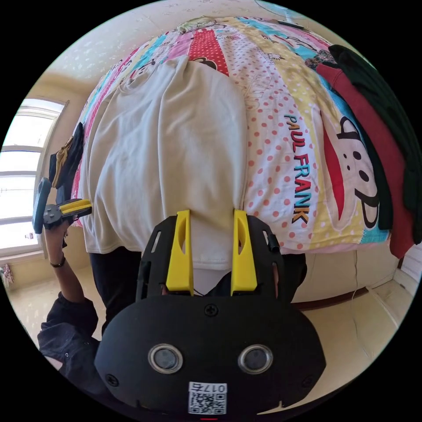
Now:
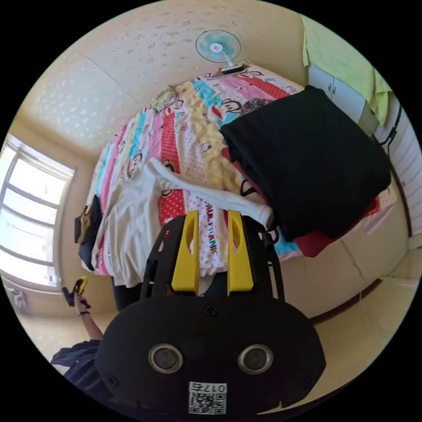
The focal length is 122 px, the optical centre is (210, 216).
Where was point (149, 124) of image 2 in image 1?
[171, 41]
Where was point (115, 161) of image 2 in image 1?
[113, 81]
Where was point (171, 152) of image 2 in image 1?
[209, 52]
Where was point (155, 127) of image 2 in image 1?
[180, 40]
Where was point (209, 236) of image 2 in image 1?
[298, 180]
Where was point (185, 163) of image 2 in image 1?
[238, 62]
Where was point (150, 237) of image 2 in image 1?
[145, 162]
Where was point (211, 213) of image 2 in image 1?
[300, 138]
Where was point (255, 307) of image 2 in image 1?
on the gripper
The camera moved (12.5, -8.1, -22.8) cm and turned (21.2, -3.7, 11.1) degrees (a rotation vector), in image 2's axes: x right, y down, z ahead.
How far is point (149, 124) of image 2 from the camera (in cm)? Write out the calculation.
Match in image 1: (171, 41)
Lens distortion: too large to triangulate
Estimated depth ≈ 80.4 cm
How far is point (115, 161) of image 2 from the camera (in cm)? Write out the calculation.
Match in image 1: (113, 81)
Lens distortion: too large to triangulate
Estimated depth ≈ 89.7 cm
